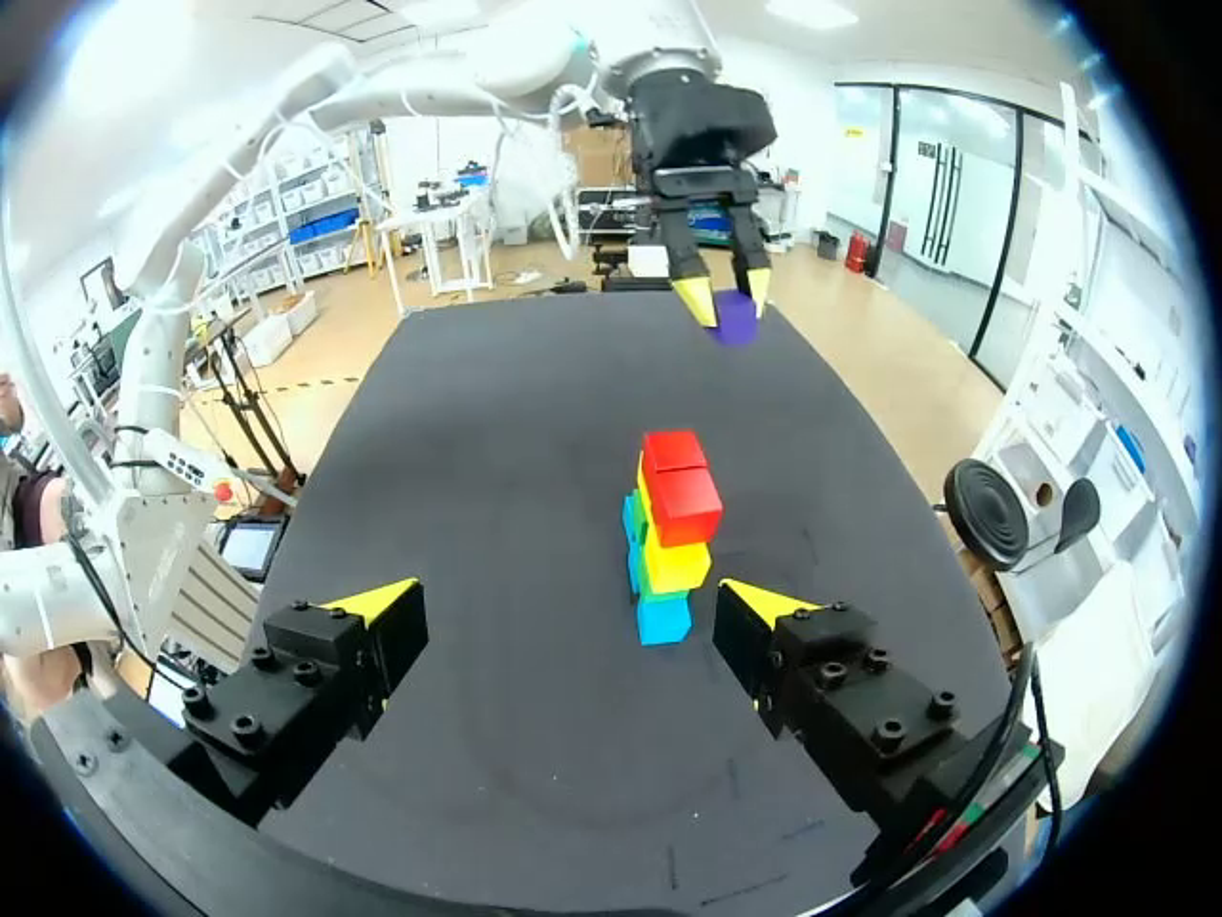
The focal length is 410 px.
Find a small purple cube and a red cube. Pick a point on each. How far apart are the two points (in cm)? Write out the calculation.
Small purple cube: pixel (736, 306), depth ≈ 25.8 cm
Red cube: pixel (684, 497), depth ≈ 20.3 cm
Offset in the image plane ≈ 13.6 cm
Depth offset = 25.8 - 20.3 = 5.5 cm
Straight-line distance = √(offset in the image plane² + depth offset²) = √(13.6² + 5.5²) = 14.7 cm
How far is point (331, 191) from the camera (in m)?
2.998
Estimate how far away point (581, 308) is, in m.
0.643
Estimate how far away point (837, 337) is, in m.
2.257
